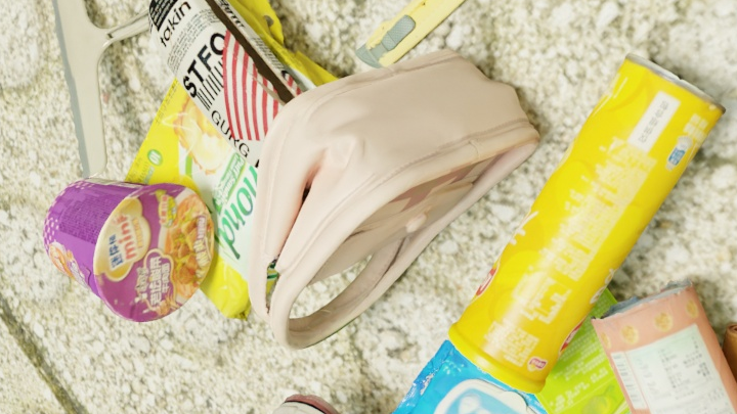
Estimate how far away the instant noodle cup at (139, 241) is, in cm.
74.6
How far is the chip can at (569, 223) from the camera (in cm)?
59.2
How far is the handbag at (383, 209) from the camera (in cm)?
65.7
